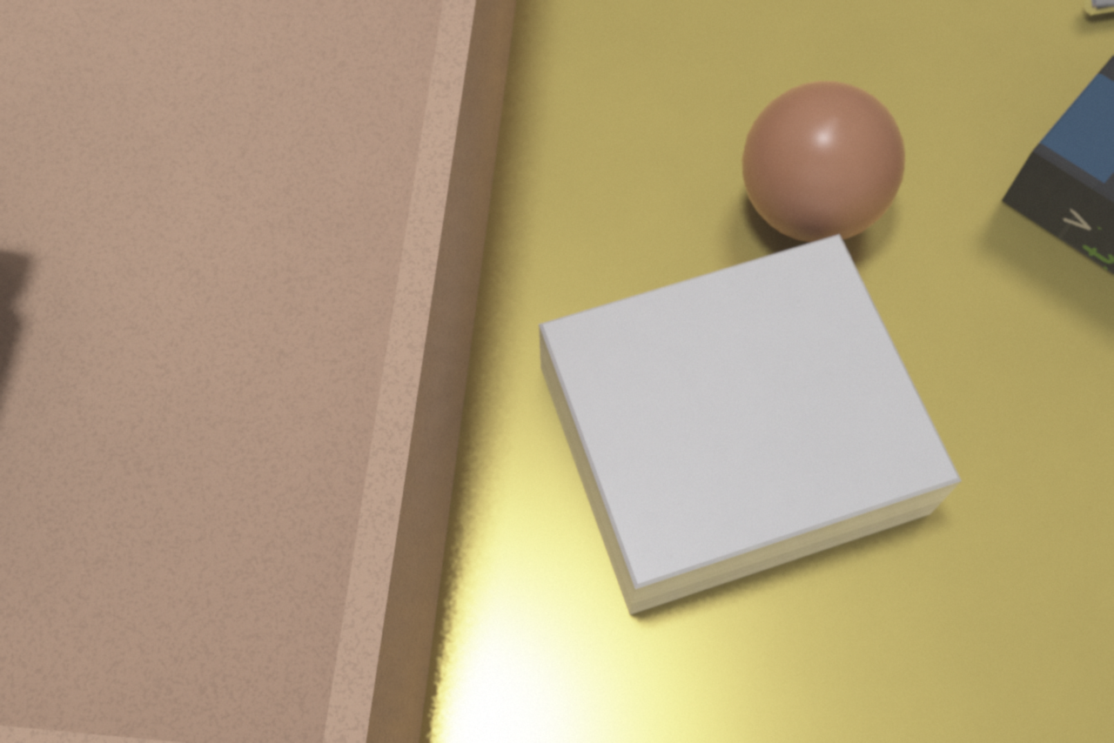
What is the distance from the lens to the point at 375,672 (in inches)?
8.52

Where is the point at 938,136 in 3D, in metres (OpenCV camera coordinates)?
(0.112, -0.069, 0.353)

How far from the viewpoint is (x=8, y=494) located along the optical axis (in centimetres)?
30.6

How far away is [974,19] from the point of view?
370 mm

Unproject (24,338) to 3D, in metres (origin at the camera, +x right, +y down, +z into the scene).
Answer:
(-0.143, -0.009, 0.324)

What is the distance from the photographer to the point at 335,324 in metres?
0.325

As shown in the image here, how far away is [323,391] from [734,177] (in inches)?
5.19

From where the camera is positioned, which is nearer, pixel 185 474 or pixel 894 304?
pixel 185 474

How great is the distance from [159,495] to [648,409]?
0.126m

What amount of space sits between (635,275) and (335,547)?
110mm

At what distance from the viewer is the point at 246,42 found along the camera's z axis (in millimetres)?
364

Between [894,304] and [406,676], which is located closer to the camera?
[406,676]

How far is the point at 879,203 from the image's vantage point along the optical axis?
1.022ft

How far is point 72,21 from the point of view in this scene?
367mm

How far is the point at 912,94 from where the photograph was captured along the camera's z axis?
1.177ft

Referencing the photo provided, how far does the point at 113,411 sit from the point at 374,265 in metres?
0.079

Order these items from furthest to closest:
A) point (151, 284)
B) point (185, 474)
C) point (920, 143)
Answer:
point (920, 143), point (151, 284), point (185, 474)
